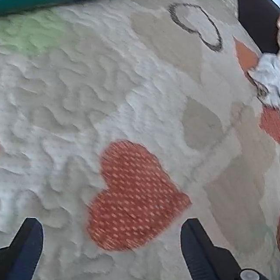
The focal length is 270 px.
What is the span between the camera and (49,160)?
17.4cm

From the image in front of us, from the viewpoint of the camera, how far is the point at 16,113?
17.3 centimetres

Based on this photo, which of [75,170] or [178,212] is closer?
[75,170]

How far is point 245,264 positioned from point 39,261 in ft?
0.693

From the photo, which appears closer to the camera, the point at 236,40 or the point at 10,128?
the point at 10,128

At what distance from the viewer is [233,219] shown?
26.2 cm

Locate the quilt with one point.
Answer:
(37, 106)

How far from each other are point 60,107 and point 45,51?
0.056 m

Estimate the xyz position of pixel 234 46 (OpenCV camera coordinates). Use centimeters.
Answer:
(16.8, -16.5, 43.2)

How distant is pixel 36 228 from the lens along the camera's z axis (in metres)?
0.104

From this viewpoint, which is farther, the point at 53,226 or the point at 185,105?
the point at 185,105

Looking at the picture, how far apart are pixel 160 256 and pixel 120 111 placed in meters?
0.125

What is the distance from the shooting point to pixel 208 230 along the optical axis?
9.19 inches

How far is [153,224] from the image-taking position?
0.651 feet

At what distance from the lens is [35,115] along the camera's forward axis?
0.181 metres

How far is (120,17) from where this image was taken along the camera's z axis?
288 millimetres

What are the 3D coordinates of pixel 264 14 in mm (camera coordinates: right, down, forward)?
(285, -280, 508)

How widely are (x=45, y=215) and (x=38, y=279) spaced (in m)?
0.042
